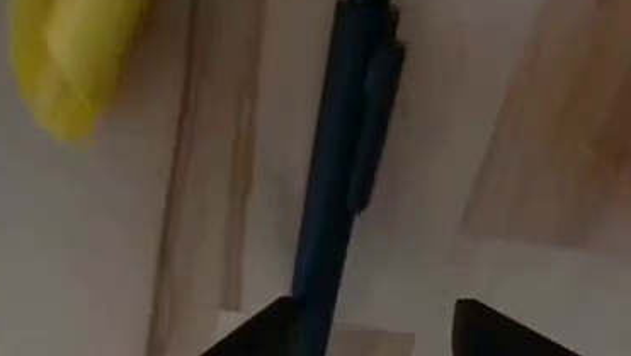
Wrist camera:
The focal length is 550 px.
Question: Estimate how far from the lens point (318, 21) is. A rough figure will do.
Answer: about 4 inches

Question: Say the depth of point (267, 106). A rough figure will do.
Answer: about 4 inches

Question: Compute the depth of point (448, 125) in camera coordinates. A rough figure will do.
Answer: about 4 inches

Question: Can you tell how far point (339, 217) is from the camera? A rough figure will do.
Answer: about 4 inches

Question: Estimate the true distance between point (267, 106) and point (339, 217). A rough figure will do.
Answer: about 1 inch

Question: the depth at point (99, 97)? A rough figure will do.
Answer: about 4 inches

